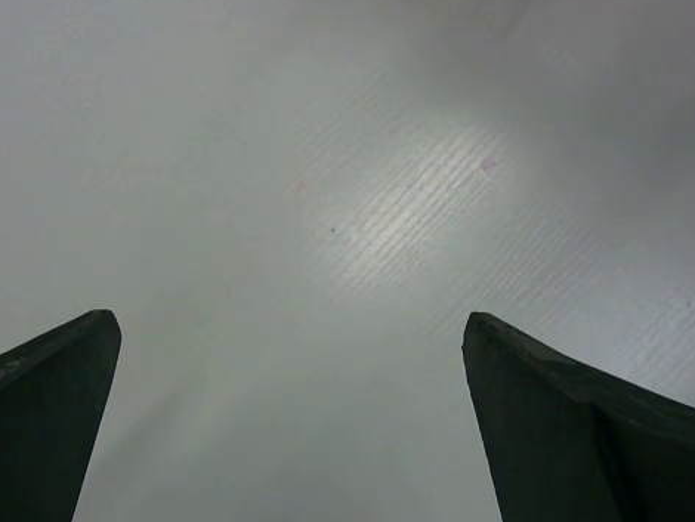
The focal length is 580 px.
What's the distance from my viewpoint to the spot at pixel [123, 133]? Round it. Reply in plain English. Looking through the camera, the spot at pixel [123, 133] is about 34 centimetres away.
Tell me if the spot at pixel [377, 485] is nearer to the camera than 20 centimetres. no
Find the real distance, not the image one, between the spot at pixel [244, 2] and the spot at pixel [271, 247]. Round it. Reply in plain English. The 3D distance between the spot at pixel [244, 2] and the spot at pixel [271, 247] comes to 15 centimetres.
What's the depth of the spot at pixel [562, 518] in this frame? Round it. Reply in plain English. The camera sees the spot at pixel [562, 518] at a depth of 9 centimetres.
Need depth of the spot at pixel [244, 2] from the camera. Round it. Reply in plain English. The spot at pixel [244, 2] appears at a camera distance of 35 centimetres.
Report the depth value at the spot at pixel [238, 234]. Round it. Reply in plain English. Seen from the camera, the spot at pixel [238, 234] lies at a depth of 33 centimetres.
